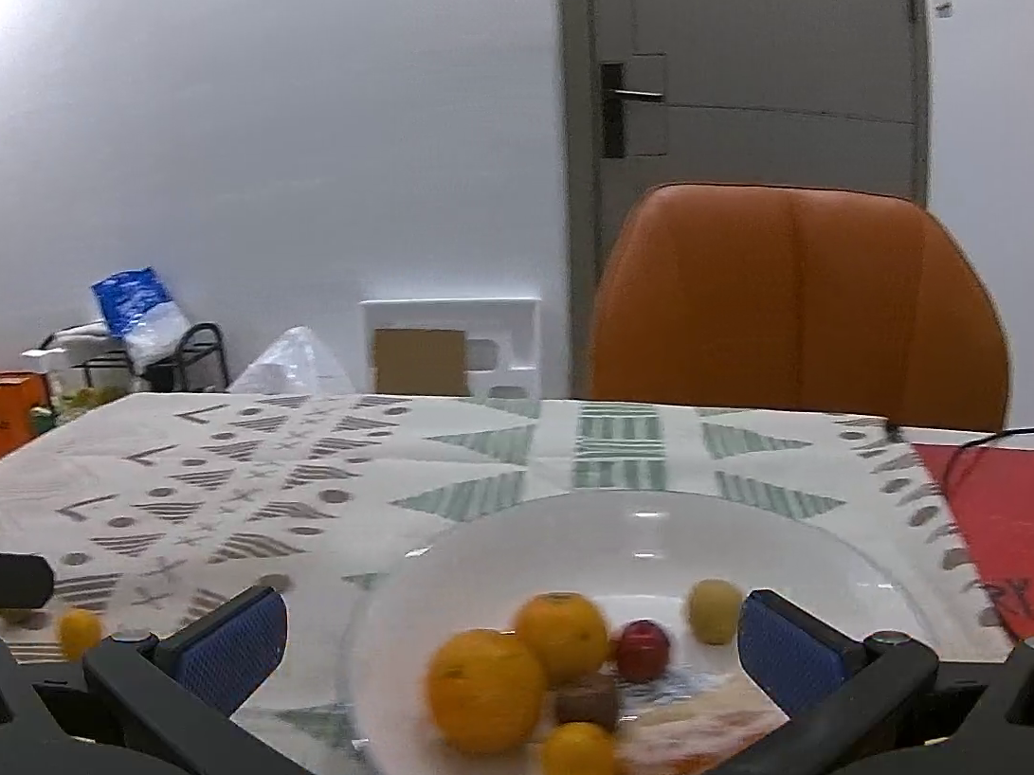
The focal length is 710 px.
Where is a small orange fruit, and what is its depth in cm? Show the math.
Position in the image: (485, 685)
Endpoints: (426, 692), (544, 692)
Size in the image = 544 − 426 = 118 px
Physical size ≈ 3.8 cm
Depth = focal length × physical size / size in the image = 710 × 3.8 / 118 = 22.9 cm
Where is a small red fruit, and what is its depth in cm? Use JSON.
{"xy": [643, 651], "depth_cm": 24.6}
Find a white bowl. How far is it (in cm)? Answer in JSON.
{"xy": [622, 549], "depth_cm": 30.8}
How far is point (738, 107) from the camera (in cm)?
145.6
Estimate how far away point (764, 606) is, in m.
0.120
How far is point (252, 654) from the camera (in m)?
0.114
